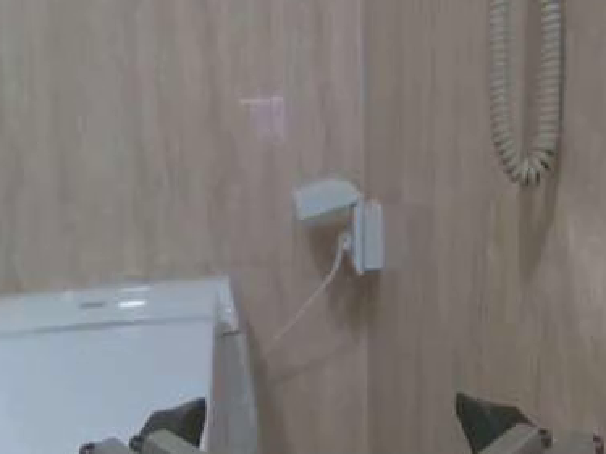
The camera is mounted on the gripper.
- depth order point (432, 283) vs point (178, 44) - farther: point (178, 44)
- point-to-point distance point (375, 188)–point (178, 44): 429mm
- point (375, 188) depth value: 992mm
